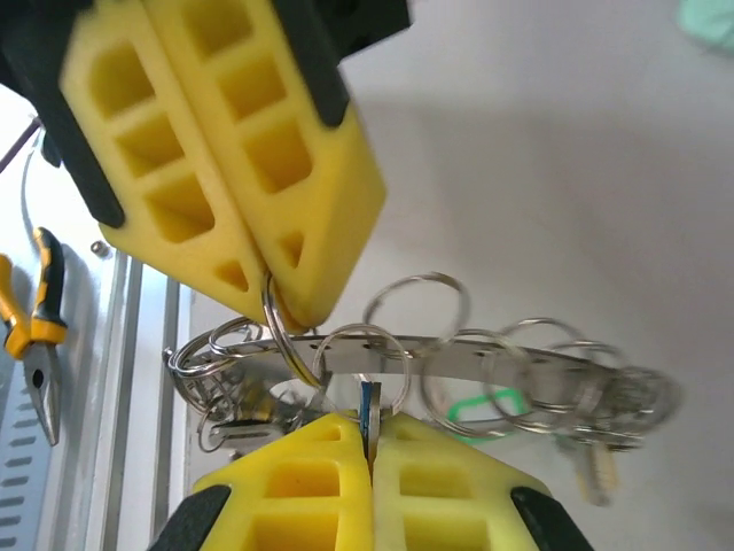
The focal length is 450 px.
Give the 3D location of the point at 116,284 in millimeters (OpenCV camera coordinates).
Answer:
(-174, 6, 314)

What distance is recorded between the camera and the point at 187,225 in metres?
0.09

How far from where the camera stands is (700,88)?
29.7cm

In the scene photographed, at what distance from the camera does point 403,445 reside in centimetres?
7.5

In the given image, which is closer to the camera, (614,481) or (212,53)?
(212,53)

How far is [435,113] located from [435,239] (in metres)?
0.10

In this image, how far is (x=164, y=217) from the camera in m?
0.08

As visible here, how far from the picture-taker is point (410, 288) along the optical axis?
0.28m

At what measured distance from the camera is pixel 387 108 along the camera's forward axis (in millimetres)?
338

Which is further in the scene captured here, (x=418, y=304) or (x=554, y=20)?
(x=554, y=20)

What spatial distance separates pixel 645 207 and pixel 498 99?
0.409ft

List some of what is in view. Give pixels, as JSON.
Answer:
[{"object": "keyring", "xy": [505, 359]}, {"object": "green tag", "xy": [482, 406]}]

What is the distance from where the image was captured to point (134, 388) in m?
0.28

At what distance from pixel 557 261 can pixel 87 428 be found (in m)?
0.30

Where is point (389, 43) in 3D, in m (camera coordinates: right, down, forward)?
(0.020, -0.190, 0.367)

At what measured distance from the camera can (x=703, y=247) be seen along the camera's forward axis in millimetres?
254

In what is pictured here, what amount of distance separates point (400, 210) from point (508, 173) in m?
0.07

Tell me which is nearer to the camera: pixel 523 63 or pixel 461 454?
pixel 461 454
